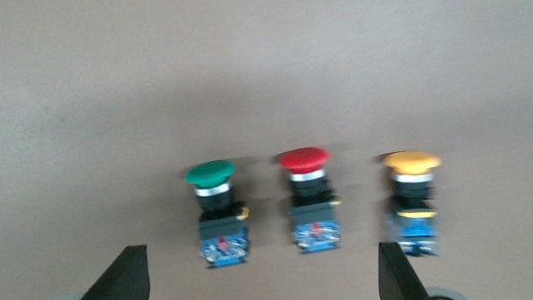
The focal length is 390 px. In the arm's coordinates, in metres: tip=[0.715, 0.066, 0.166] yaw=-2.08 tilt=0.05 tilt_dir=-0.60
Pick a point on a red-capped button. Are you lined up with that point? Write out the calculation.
Red-capped button: at (301, 161)
Spot straight below the gripper: (273, 167)
Gap right in the picture: about 0.022 m
Gap up in the picture: about 0.010 m
Picture right, in the arm's axes = (cos(yaw), sin(yaw)) = (cos(-2.08), sin(-2.08)) = (-0.487, -0.873)
Picture up, in the arm's axes = (-sin(yaw), cos(yaw)) = (0.873, -0.487)
Move = gap right * picture right + gap up * picture up = 0.022 * (-0.487, -0.873) + 0.010 * (0.873, -0.487) = (-0.002, -0.024) m
New position = tip + move = (0.715, 0.066) + (-0.002, -0.024) = (0.713, 0.042) m
Distance to move = sqrt((-0.002)^2 + (-0.024)^2) = 0.024 m
Lined up (within 0.02 m)? 0.024 >= 0.02, so no
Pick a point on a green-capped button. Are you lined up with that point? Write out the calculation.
Green-capped button: at (209, 174)
Spot straight below the gripper: (273, 167)
Gap right in the picture: about -0.048 m
Gap up in the picture: about 0.000 m
Picture right, in the arm's axes = (cos(yaw), sin(yaw)) = (cos(-2.08), sin(-2.08)) = (-0.487, -0.873)
Picture up, in the arm's axes = (-sin(yaw), cos(yaw)) = (0.873, -0.487)
Move = gap right * picture right + gap up * picture up = -0.048 * (-0.487, -0.873) + 0.000 * (0.873, -0.487) = (0.023, 0.042) m
New position = tip + move = (0.715, 0.066) + (0.023, 0.042) = (0.738, 0.108) m
Distance to move = sqrt(0.023^2 + 0.042^2) = 0.048 m
Lined up (within 0.02 m)? 0.048 >= 0.02, so no
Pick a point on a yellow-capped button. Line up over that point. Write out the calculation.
Yellow-capped button: at (404, 162)
Spot straight below the gripper: (273, 167)
Gap right in the picture: about 0.103 m
Gap up in the picture: about 0.007 m
Picture right, in the arm's axes = (cos(yaw), sin(yaw)) = (cos(-2.08), sin(-2.08)) = (-0.487, -0.873)
Picture up, in the arm's axes = (-sin(yaw), cos(yaw)) = (0.873, -0.487)
Move = gap right * picture right + gap up * picture up = 0.103 * (-0.487, -0.873) + 0.007 * (0.873, -0.487) = (-0.044, -0.093) m
New position = tip + move = (0.715, 0.066) + (-0.044, -0.093) = (0.671, -0.027) m
Distance to move = sqrt((-0.044)^2 + (-0.093)^2) = 0.103 m
Lined up already (within 0.02 m)? 0.103 >= 0.02, so no
